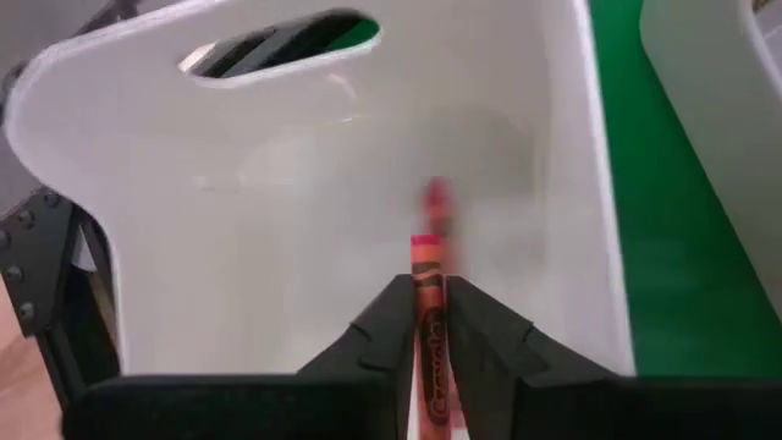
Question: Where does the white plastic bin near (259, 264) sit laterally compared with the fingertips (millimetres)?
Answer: 64 left

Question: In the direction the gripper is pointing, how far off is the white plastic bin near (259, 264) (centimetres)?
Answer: 4.6

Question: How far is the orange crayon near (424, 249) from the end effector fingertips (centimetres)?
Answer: 1.7

